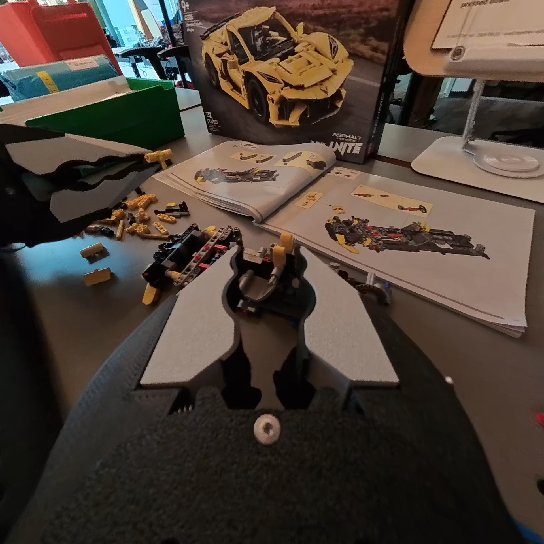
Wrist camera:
Operator: Need depth of the point at x=285, y=365 from the camera. Tell me briefly.
Robot: Looks like 17.6 cm.
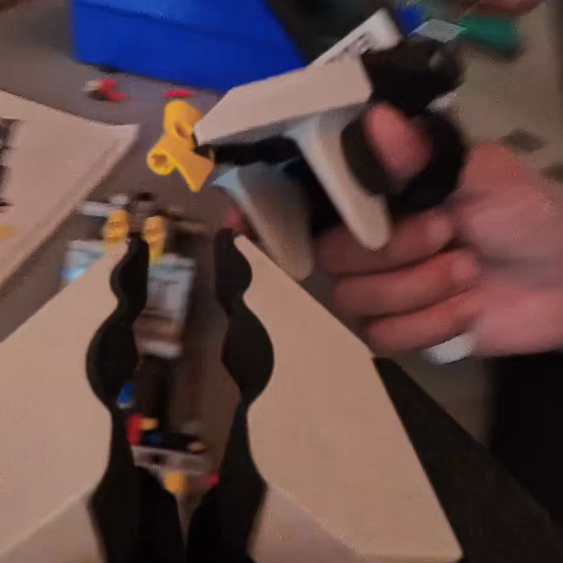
Operator: Need depth of the point at x=357, y=33 from the camera. Tell me briefly.
Robot: Looks like 26.8 cm.
